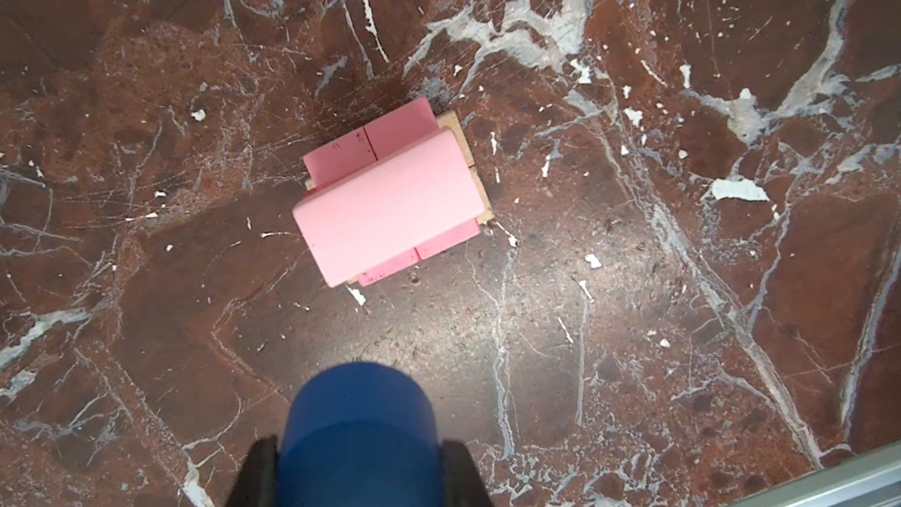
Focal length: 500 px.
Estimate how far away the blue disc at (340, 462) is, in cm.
8.5
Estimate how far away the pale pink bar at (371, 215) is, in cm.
16.9
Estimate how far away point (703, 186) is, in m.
0.240
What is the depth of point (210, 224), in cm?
25.1
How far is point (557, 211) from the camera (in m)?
0.244
